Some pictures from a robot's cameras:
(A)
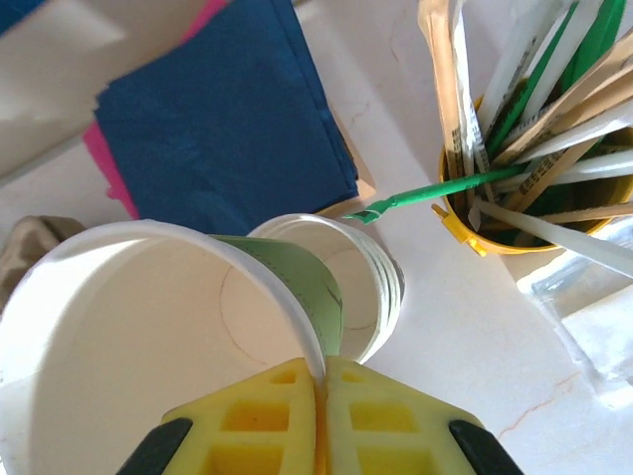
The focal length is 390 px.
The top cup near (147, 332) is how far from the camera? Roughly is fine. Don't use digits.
thirteen centimetres
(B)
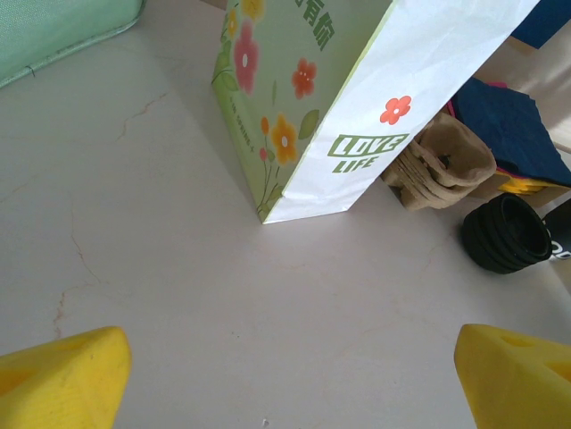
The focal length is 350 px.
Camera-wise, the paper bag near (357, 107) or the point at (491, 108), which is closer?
the paper bag near (357, 107)
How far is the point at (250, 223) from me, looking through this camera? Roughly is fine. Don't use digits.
thirty-five centimetres
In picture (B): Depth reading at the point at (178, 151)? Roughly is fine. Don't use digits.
thirty-seven centimetres
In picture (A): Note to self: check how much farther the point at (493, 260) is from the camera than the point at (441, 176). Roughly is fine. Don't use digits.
nine centimetres
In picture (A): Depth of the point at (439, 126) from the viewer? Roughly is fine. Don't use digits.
thirty-three centimetres
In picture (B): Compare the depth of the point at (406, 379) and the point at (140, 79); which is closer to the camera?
the point at (406, 379)
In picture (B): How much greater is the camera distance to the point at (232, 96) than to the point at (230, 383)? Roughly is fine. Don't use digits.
eleven centimetres
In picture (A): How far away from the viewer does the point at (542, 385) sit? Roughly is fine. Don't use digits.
twenty-nine centimetres
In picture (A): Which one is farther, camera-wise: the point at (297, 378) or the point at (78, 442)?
the point at (78, 442)
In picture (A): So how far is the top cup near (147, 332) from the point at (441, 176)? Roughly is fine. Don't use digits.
seventeen centimetres
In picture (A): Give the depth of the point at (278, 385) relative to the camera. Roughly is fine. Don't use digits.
eight centimetres
